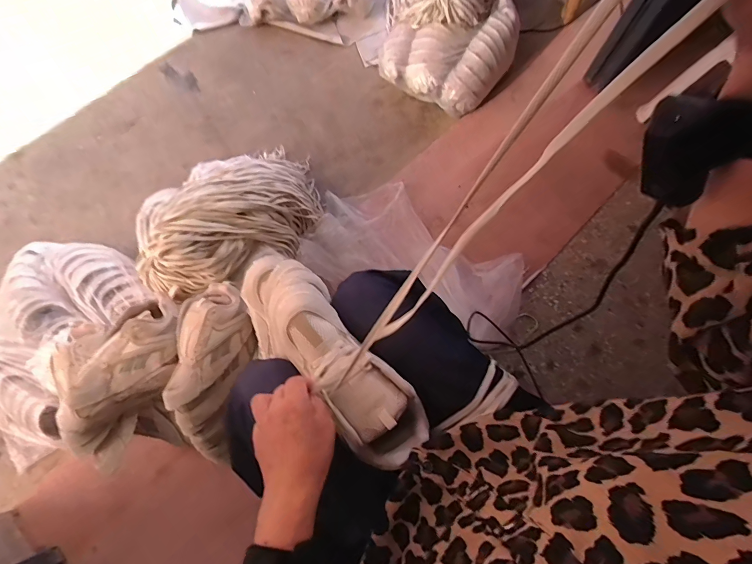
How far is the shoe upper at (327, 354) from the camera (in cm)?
47.3
